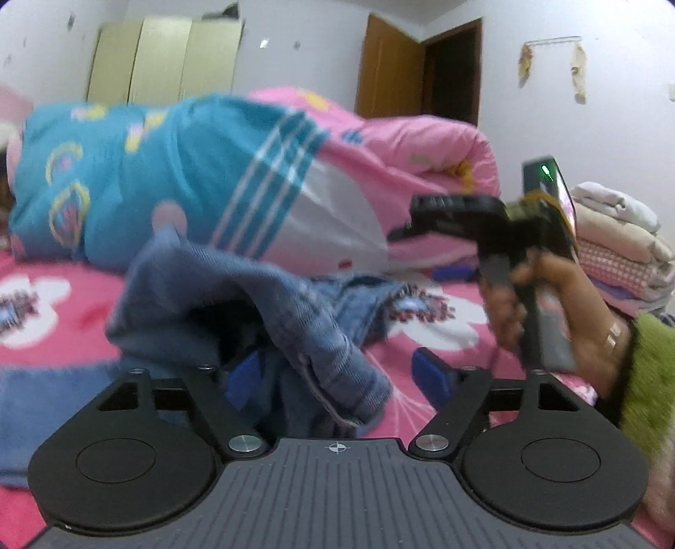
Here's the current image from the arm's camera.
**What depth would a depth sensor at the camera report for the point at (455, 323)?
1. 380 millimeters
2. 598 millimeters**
1. 380 millimeters

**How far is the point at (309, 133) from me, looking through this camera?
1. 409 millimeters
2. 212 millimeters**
1. 409 millimeters

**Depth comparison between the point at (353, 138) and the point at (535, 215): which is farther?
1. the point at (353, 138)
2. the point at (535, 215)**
1. the point at (353, 138)

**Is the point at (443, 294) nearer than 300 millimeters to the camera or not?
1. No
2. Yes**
1. No

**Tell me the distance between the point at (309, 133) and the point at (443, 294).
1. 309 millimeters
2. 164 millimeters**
1. 309 millimeters

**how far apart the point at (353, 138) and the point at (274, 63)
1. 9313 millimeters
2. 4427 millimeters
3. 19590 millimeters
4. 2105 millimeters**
4. 2105 millimeters

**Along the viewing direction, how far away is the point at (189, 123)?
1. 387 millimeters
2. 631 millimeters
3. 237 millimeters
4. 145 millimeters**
1. 387 millimeters

